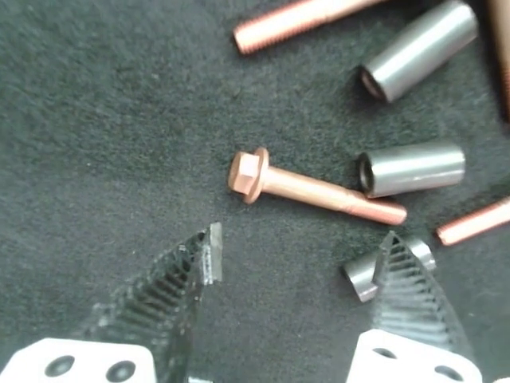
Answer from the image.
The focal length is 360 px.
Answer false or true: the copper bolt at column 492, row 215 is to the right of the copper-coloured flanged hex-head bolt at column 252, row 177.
true

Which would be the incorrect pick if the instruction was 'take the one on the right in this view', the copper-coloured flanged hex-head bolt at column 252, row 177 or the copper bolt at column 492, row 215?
the copper-coloured flanged hex-head bolt

